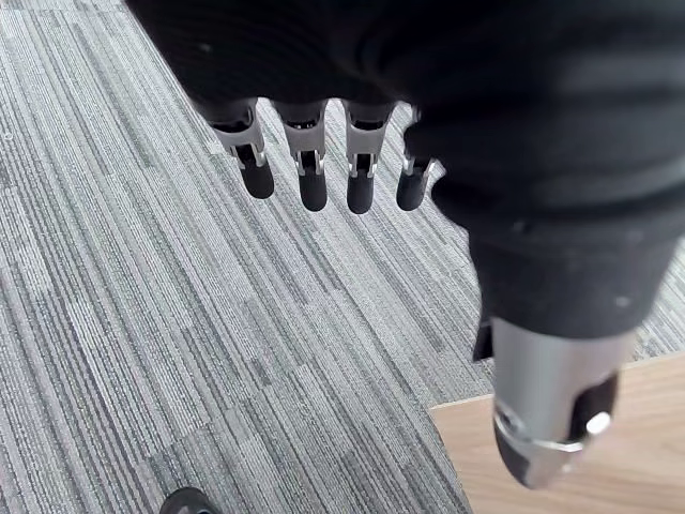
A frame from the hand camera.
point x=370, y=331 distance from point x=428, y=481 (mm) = 261
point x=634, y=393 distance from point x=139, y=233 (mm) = 667
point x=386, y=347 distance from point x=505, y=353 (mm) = 577
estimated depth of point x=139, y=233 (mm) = 534
